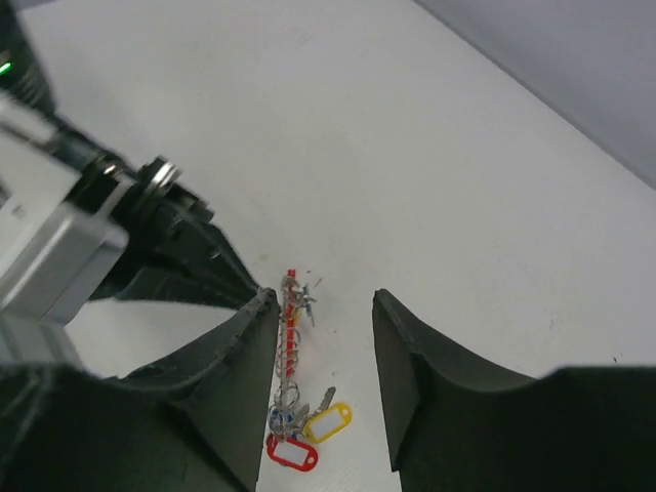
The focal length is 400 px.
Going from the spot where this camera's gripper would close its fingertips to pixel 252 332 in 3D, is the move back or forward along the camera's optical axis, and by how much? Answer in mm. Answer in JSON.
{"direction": "back", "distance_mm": 50}

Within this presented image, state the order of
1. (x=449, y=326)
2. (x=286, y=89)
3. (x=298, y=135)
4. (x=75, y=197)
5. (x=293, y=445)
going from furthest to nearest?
1. (x=286, y=89)
2. (x=298, y=135)
3. (x=449, y=326)
4. (x=293, y=445)
5. (x=75, y=197)

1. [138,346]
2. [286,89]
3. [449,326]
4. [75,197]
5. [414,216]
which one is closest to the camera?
[75,197]

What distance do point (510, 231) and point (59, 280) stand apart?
0.48m

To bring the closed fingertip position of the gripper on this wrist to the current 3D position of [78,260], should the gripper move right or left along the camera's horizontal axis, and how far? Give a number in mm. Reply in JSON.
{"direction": "left", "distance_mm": 86}

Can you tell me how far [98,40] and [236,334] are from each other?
66.2cm

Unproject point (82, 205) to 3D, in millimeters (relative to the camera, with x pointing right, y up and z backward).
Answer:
(-86, 15, -138)

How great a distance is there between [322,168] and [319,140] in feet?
0.15

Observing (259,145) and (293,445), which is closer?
(293,445)

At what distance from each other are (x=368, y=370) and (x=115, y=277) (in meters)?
0.28

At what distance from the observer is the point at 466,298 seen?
0.44 meters

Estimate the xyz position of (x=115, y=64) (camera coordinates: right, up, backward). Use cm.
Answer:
(-30.4, 26.2, -56.0)

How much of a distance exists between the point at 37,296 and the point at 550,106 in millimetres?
706

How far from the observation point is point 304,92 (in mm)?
568

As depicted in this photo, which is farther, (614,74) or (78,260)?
(614,74)

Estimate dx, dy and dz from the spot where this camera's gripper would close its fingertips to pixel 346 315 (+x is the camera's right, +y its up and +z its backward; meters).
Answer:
(0.020, -0.052, -0.273)

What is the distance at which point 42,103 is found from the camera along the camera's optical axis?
0.19m

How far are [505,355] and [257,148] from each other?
381 mm

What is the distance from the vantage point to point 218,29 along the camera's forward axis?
61.5 centimetres

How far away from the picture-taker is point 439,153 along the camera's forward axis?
0.54 m

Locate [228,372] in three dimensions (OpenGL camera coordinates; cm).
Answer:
(-1.9, -2.3, -7.4)

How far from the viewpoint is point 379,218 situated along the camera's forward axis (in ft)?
1.58

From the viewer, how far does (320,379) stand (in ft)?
1.28

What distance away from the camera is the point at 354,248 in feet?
1.51

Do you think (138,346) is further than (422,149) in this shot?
No

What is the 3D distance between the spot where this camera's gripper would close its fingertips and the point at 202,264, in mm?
104

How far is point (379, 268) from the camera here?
451mm
